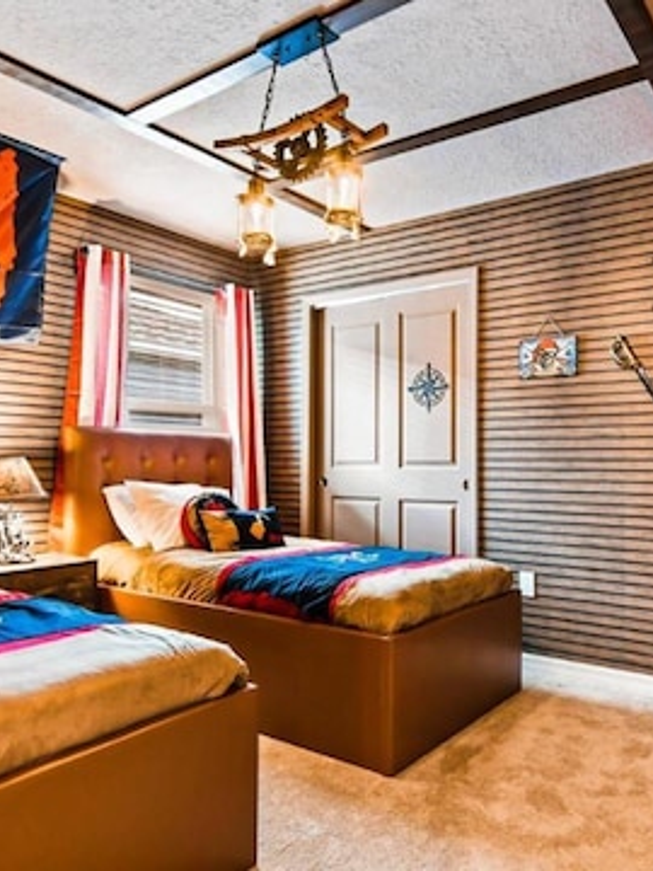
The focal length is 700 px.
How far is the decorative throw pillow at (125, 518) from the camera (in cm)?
375.8
